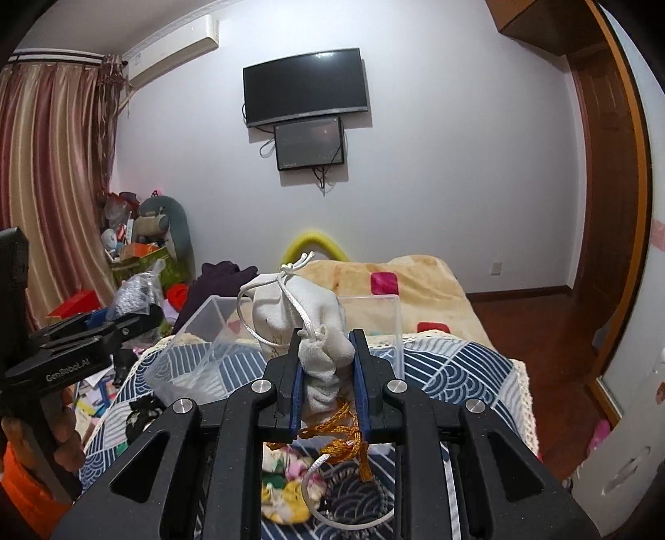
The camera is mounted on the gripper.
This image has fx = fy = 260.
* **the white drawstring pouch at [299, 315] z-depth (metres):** 0.113
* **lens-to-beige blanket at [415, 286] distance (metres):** 0.757
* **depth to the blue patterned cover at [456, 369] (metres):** 0.239
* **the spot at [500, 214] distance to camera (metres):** 1.395
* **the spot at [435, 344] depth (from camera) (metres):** 0.288
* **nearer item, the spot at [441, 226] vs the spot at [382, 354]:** spot at [382, 354]
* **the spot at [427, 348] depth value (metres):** 0.287
